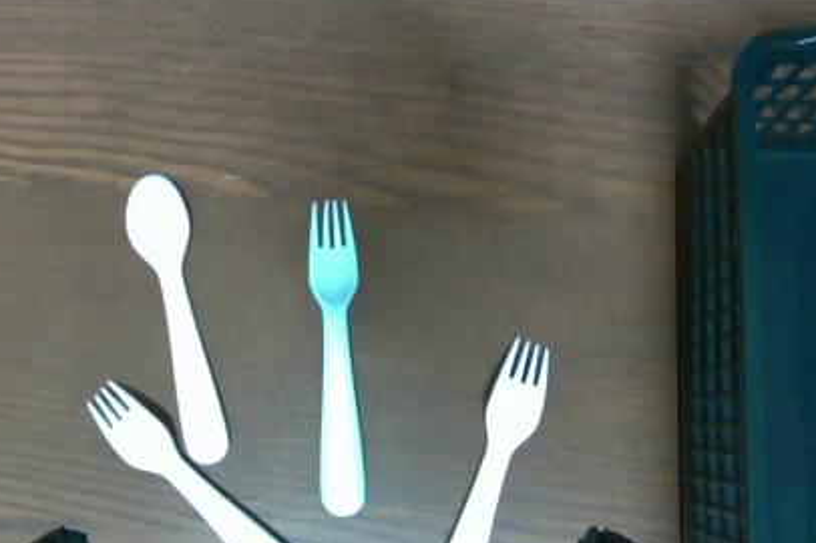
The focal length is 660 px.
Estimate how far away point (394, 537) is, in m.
0.326
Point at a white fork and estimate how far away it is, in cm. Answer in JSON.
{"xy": [515, 403], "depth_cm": 32.6}
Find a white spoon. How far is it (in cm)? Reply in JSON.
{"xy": [157, 226], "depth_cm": 35.4}
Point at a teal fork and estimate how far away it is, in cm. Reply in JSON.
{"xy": [332, 244], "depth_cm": 34.4}
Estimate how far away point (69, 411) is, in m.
0.346
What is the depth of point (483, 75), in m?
0.358
